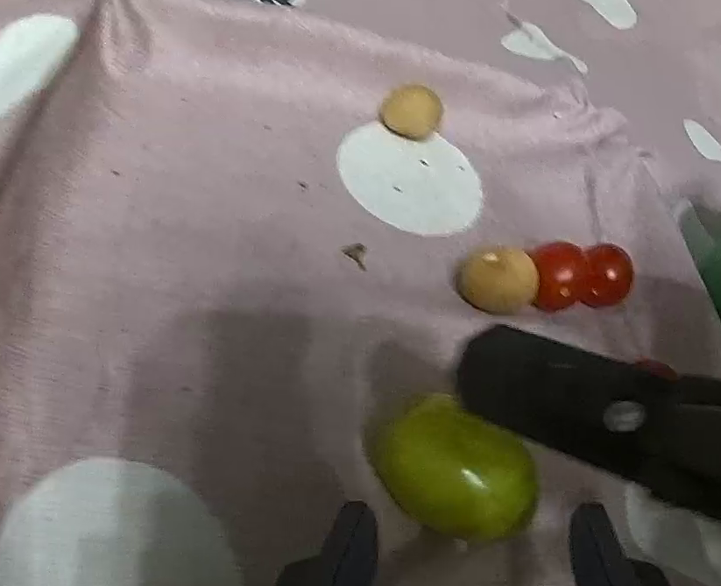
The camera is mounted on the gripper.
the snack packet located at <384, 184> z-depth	Can't see any snack packet.
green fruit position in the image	<456, 469>
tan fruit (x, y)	<498, 279>
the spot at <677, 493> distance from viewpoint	6 centimetres.
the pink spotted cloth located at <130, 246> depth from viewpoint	17 centimetres.
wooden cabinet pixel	Not visible.
